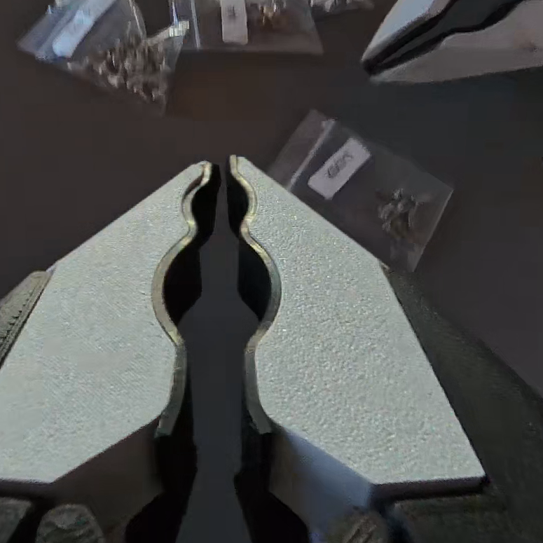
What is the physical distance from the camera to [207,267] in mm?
184

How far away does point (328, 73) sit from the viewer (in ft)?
0.740

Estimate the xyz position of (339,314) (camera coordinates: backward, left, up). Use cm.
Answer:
(-8.9, -1.0, -0.6)

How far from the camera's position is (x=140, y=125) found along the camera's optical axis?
0.644 ft

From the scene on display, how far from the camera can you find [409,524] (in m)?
0.065

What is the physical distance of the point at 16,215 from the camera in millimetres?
174

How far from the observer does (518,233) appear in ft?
0.715

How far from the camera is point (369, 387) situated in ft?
0.257

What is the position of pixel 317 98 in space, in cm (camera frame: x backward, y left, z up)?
(-22.0, -1.7, 7.1)

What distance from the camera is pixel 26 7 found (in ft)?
0.666

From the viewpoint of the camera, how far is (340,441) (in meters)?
0.072
